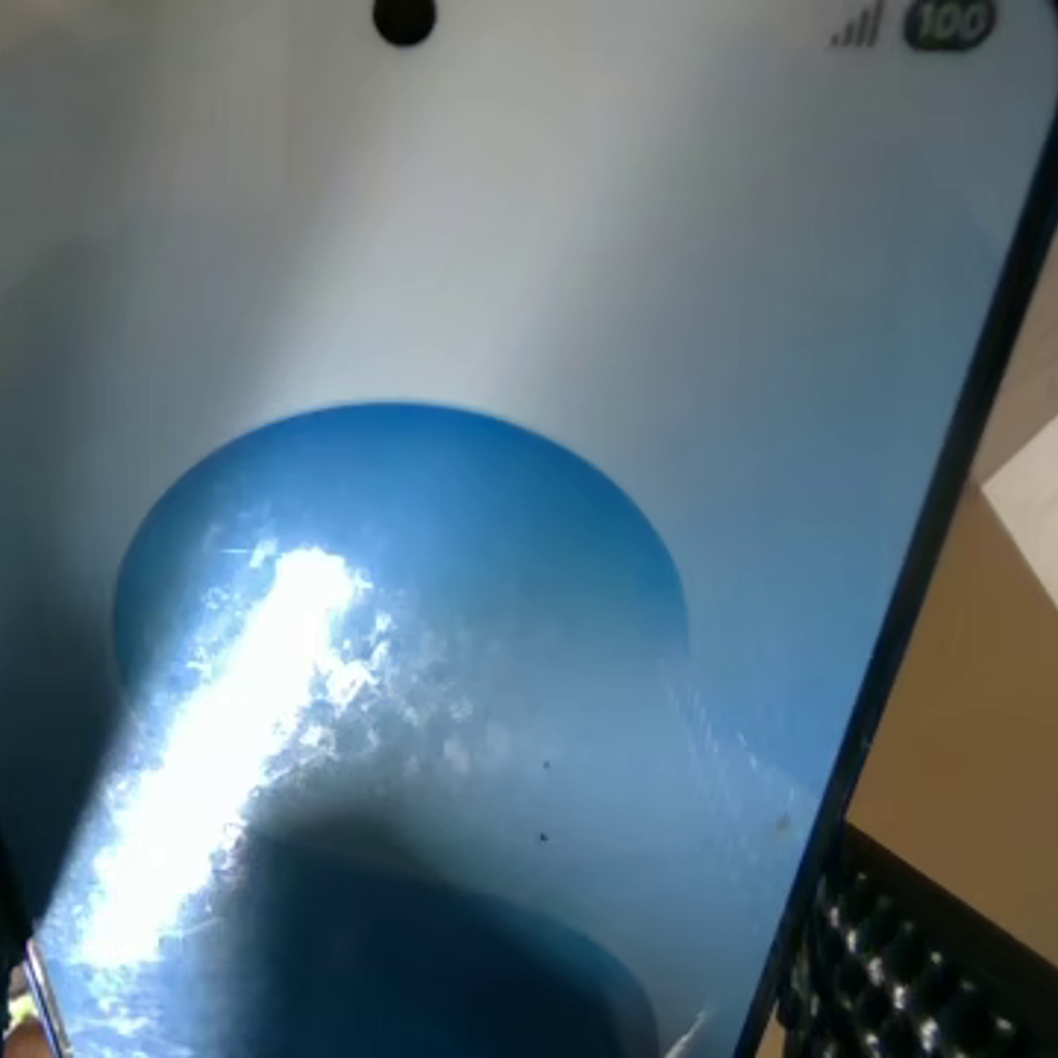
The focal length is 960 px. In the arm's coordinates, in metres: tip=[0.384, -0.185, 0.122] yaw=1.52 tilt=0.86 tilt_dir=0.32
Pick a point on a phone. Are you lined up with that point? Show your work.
Phone: pixel (415, 336)
Going straight down, the gripper lands at: (398, 868)
Error right in the image ≈ 0.015 m
Error up in the image ≈ 0.044 m
Image right, in the arm's axes = (cos(yaw), sin(yaw)) = (cos(1.52), sin(1.52)) = (0.051, 0.999)
Image up, in the arm's axes = (-sin(yaw), cos(yaw)) = (-0.999, 0.051)
Move = error right · image right + error up · image up = 0.015 · (0.051, 0.999) + 0.044 · (-0.999, 0.051) = (-0.043, 0.017) m
New position = tip + move = (0.384, -0.185) + (-0.043, 0.017) = (0.341, -0.168) m
Distance to move = √((-0.043)² + 0.017²) = 0.046 m
Lined up (within 0.02 m)? 0.046 ≥ 0.02, so no
